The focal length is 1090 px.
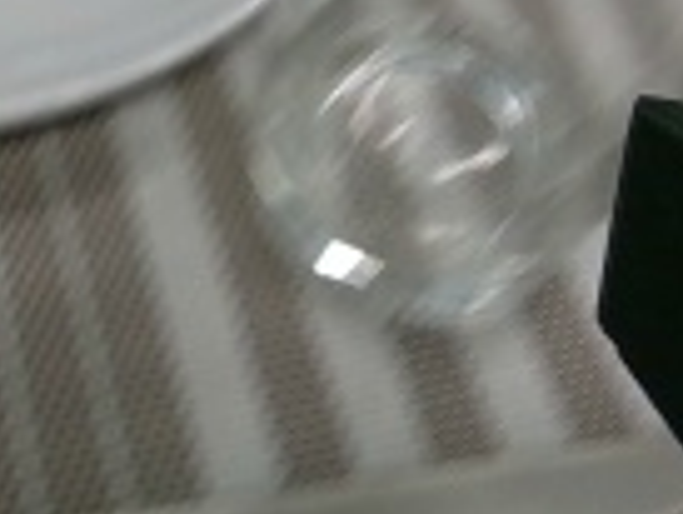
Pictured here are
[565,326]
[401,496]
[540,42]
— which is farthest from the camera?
[565,326]

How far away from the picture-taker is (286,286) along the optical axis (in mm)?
179

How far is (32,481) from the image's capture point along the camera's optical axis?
15.8 centimetres

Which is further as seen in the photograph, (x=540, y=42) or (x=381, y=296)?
(x=381, y=296)

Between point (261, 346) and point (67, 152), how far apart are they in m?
0.047

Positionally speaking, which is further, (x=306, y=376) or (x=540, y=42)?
(x=306, y=376)

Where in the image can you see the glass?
(511,37)

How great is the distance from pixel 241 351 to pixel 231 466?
1.8 centimetres

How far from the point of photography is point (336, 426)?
0.171 metres

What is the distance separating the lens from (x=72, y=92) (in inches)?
6.54

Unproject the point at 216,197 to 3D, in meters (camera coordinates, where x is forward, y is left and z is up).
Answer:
(0.184, 0.021, 0.010)

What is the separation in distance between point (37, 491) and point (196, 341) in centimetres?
3.3

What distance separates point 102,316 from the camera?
171mm

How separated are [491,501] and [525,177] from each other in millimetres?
53

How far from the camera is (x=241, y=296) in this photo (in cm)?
17.7

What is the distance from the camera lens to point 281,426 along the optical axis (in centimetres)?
17.0

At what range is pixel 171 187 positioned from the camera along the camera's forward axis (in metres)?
0.183

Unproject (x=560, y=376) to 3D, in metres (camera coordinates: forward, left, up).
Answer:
(0.183, -0.034, -0.018)
